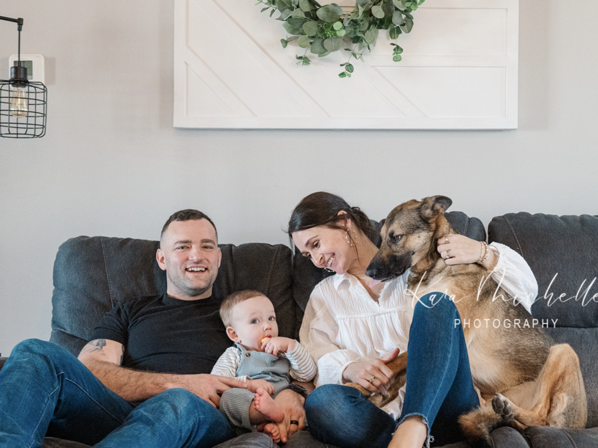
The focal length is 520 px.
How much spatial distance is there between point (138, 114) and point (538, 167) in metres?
1.80

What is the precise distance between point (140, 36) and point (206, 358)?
1.48 metres

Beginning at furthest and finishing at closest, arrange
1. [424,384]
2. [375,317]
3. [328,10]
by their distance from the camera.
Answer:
[328,10] → [375,317] → [424,384]

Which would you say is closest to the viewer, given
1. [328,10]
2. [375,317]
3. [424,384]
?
[424,384]

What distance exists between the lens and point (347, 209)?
6.18 ft

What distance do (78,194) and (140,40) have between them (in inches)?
29.3

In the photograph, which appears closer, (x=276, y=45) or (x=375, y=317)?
(x=375, y=317)

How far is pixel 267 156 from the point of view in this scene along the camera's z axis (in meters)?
2.35

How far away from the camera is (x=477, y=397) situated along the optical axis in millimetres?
1440

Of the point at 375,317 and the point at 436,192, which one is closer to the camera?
the point at 375,317

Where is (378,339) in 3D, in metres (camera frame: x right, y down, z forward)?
(0.26, 0.38, 1.72)

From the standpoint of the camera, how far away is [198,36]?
7.48 ft

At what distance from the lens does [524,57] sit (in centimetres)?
233

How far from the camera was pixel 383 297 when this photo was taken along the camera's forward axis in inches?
68.6

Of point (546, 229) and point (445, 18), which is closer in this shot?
point (546, 229)

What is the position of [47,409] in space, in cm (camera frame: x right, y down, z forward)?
(-59, 44, 123)

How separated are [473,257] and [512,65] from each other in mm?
1082

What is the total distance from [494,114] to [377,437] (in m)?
1.52

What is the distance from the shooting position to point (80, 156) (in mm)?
2344

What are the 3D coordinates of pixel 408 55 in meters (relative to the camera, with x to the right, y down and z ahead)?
(0.48, -0.73, 2.27)

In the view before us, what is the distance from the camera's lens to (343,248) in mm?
1811

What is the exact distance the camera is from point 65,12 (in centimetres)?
234

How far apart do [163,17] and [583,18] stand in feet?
6.11
